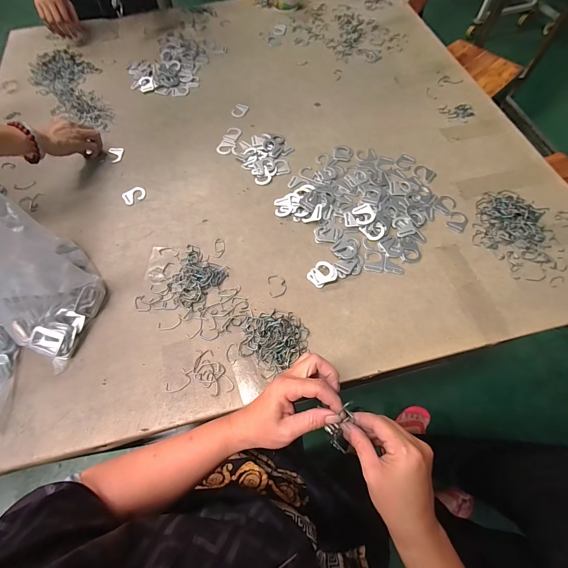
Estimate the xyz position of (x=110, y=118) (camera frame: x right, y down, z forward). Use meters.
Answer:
(-0.436, -0.418, 0.725)

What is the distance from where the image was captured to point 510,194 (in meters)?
0.566

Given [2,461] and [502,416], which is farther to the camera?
[502,416]

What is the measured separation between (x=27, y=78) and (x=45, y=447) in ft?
3.233

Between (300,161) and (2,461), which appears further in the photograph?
(300,161)

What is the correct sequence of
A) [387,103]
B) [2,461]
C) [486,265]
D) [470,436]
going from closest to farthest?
[2,461]
[486,265]
[387,103]
[470,436]

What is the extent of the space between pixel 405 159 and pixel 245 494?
0.677 metres

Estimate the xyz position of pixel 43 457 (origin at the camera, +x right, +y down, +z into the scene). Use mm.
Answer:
(-341, 247, 408)

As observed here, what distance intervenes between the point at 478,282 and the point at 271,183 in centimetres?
43.5

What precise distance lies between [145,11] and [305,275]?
112.6 centimetres

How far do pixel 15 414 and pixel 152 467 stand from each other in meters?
0.286

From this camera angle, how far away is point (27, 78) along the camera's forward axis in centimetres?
81.4

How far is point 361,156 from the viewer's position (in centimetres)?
63.7

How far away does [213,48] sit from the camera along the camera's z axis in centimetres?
85.3

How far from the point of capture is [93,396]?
1.429ft

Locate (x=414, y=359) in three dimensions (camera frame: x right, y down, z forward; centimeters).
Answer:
(20.3, 11.7, 44.7)

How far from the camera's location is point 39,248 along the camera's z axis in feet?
1.492

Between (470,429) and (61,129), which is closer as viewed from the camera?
(61,129)

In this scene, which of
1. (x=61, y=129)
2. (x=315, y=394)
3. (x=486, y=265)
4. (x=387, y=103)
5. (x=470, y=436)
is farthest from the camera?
(x=470, y=436)

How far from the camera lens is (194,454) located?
1.020 ft

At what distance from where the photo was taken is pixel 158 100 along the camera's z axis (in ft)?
2.486

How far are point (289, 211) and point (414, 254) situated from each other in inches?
9.73

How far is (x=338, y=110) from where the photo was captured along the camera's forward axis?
2.312ft
